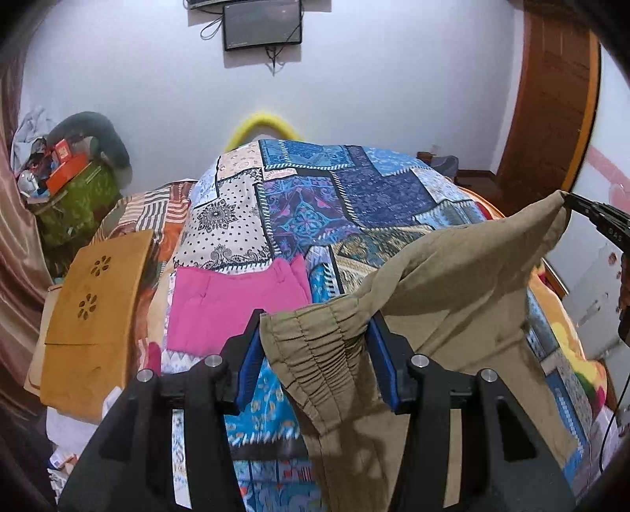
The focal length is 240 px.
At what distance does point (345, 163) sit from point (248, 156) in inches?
10.75

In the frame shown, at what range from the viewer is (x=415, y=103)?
1308 mm

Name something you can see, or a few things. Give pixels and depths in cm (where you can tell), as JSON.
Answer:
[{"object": "blue patchwork cover", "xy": [335, 196], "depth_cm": 57.3}, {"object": "cluttered green basket", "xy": [75, 196]}, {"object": "wooden lap tray", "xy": [94, 315]}]

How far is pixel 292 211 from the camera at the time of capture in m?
0.55

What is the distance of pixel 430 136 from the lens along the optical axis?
1.51m

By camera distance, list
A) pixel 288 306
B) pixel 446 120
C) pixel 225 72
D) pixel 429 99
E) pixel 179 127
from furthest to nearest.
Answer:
pixel 446 120 → pixel 429 99 → pixel 179 127 → pixel 225 72 → pixel 288 306

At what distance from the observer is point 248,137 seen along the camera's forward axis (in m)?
1.24

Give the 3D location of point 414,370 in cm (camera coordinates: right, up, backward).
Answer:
(3.2, -3.9, -6.8)

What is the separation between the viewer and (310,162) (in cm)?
63.5

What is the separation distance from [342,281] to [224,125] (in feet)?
4.04

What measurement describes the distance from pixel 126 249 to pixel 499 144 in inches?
106.73

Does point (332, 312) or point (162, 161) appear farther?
point (162, 161)

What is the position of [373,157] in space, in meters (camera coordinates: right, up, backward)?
(0.168, 0.279, -0.653)

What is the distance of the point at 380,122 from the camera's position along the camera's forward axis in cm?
137.4

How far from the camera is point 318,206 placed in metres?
0.55

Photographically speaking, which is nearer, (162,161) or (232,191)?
(232,191)

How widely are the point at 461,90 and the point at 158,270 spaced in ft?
6.83

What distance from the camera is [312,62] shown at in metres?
1.02
